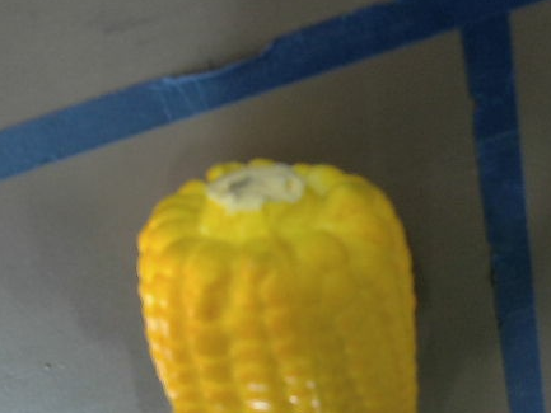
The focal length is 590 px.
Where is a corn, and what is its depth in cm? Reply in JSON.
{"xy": [279, 303], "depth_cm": 9.3}
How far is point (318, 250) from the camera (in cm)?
9.5
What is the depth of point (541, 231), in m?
0.14
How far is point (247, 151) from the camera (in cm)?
12.7
